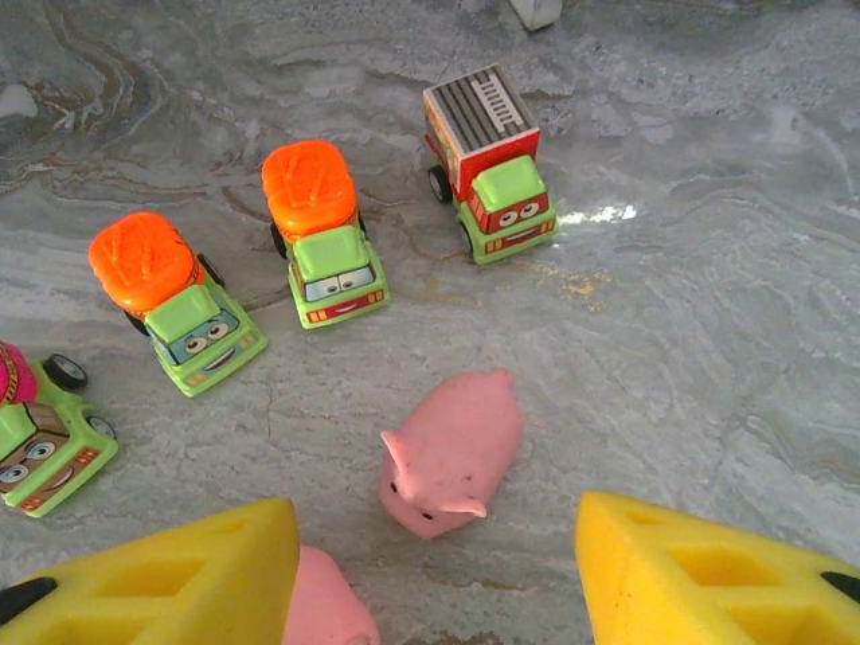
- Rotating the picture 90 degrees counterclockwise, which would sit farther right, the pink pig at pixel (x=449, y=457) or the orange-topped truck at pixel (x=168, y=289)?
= the pink pig
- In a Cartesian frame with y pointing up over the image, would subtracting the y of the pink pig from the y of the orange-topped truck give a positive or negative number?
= positive
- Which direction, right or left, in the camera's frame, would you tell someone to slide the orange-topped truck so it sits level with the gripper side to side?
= right
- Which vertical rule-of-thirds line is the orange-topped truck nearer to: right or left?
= left
